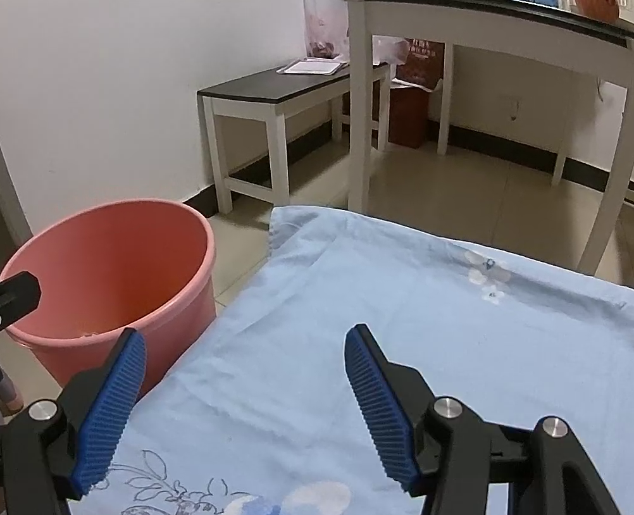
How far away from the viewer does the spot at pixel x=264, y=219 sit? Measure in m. 1.33 metres
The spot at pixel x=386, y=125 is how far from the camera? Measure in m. 1.75 metres
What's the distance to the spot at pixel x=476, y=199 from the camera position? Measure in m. 1.46 metres
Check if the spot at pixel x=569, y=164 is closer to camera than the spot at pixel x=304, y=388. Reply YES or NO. NO
